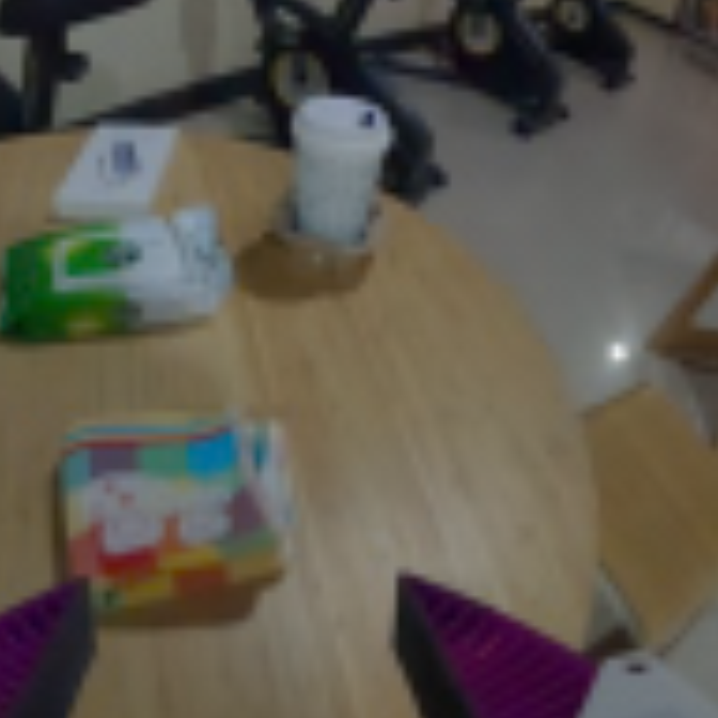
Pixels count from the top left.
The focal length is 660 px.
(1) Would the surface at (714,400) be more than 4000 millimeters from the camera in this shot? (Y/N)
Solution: N
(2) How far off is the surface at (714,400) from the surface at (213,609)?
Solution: 1932 millimeters
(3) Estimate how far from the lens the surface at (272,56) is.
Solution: 1993 millimeters
